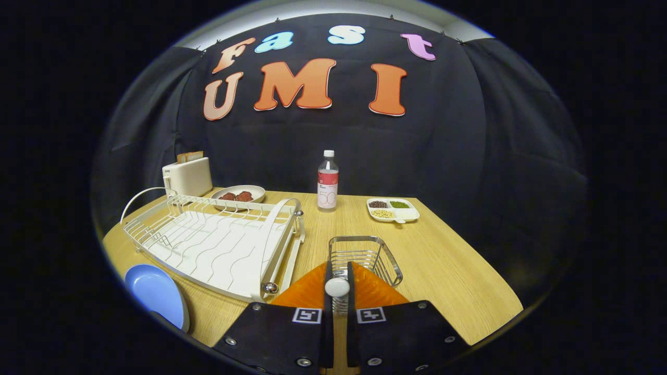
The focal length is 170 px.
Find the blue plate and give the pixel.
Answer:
(156, 294)

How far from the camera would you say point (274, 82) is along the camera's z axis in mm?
542

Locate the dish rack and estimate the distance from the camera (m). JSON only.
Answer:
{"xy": [213, 245], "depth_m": 0.265}

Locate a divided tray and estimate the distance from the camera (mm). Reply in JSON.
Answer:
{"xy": [393, 209], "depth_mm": 482}

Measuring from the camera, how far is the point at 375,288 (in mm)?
97

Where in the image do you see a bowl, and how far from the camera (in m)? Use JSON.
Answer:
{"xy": [238, 195], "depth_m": 0.514}

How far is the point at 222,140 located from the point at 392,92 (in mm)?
807

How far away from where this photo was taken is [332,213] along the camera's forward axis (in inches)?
19.08

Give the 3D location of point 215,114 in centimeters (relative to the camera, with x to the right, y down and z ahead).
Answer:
(-61.4, -45.9, 59.1)

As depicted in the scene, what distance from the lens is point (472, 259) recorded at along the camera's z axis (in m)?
0.258

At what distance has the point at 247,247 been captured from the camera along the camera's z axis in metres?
0.281

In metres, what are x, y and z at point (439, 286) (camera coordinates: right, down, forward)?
(0.163, 0.170, 0.201)

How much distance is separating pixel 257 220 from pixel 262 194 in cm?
19.0

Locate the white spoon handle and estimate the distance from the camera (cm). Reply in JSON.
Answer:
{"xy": [337, 287], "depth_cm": 9.5}

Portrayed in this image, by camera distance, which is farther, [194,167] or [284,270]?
[194,167]

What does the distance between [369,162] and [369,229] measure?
37.2 centimetres

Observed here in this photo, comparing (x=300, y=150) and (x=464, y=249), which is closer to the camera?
(x=464, y=249)

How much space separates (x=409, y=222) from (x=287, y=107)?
0.660 metres

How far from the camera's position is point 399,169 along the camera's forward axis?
26.90 inches

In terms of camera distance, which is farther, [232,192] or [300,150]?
[300,150]

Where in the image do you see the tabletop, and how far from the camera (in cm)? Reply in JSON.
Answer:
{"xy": [448, 271], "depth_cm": 23.4}

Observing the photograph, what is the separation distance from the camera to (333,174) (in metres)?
0.456

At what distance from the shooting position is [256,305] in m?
0.063
